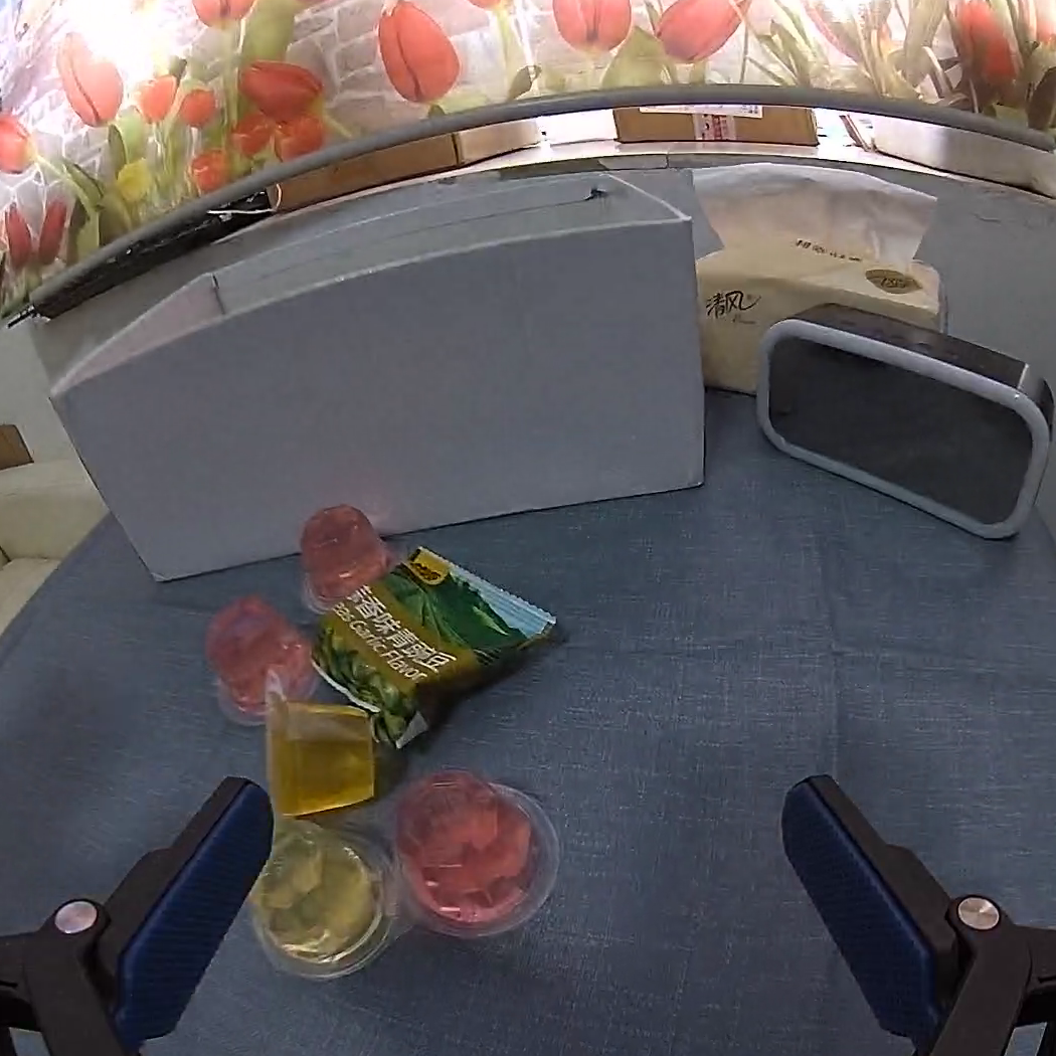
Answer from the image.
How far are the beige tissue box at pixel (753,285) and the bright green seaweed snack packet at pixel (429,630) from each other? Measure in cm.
Roughly 23.6 cm in a straight line.

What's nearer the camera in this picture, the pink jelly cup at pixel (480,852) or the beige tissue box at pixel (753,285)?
It's the pink jelly cup.

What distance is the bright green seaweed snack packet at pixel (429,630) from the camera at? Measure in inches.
8.0 in from the camera.

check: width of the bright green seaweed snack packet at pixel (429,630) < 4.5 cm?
No.

